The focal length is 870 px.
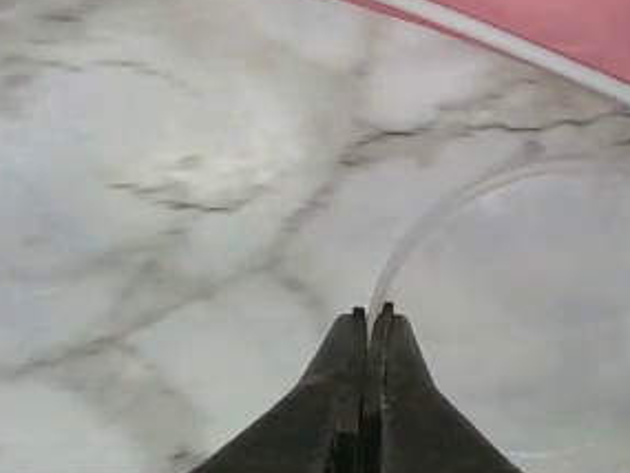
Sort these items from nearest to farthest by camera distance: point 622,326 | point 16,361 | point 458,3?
point 458,3
point 622,326
point 16,361

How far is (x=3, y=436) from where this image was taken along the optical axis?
0.710 ft

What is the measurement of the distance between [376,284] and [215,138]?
0.05 metres

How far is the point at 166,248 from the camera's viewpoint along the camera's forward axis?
19.0cm

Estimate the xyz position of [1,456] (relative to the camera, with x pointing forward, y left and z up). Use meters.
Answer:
(0.219, 0.075, -0.053)

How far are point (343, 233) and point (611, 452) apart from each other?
0.277 feet

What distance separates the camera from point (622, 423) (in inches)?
7.77

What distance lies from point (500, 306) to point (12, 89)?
110 mm

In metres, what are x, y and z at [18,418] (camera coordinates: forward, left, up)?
(0.214, 0.069, -0.043)

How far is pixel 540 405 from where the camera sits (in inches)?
7.78

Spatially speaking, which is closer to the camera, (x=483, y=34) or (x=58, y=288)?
(x=483, y=34)

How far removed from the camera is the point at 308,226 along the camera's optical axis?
0.606ft

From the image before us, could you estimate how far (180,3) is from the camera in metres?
0.17

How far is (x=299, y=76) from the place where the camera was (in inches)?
6.73

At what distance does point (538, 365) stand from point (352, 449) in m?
0.11

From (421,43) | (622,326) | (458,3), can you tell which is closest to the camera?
(458,3)

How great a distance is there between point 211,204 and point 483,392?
7.5 centimetres

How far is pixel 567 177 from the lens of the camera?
0.569 ft

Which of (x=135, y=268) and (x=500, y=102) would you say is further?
(x=135, y=268)

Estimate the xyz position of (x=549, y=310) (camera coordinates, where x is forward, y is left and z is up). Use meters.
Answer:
(0.187, -0.051, -0.016)

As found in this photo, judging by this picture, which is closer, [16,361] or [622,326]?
[622,326]

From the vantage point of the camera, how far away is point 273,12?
166 millimetres

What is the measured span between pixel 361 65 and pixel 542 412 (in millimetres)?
91
